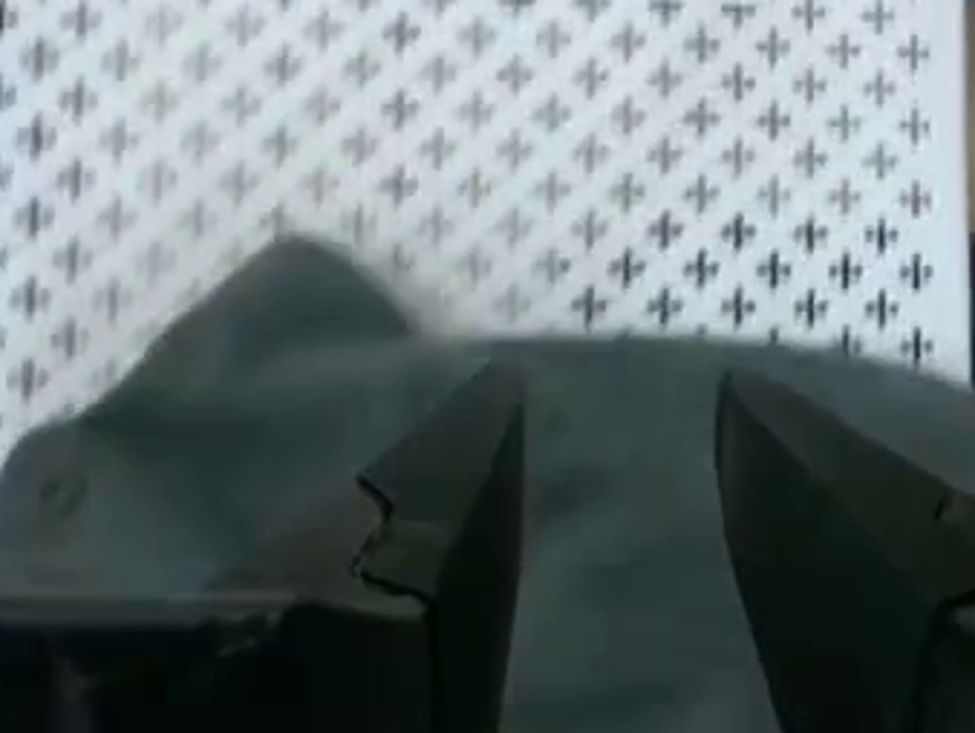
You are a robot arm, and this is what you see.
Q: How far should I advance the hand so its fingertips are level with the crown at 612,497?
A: 6.1 cm from the fingertips.
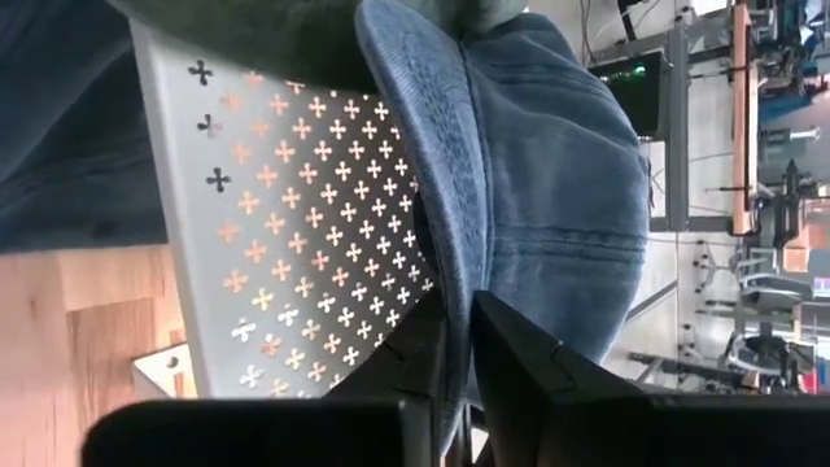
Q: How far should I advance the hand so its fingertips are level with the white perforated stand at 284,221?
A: 2.9 cm from the fingertips.
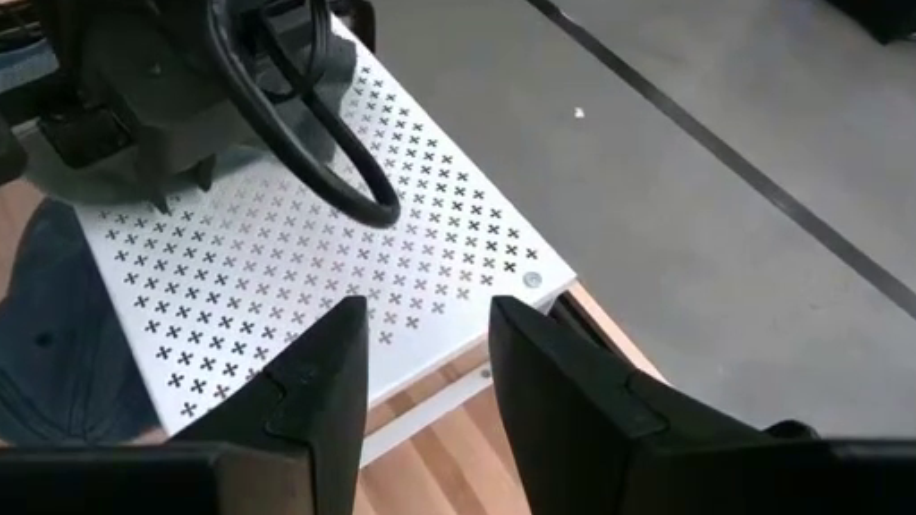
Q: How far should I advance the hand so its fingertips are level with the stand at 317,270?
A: 18.3 cm from the fingertips.
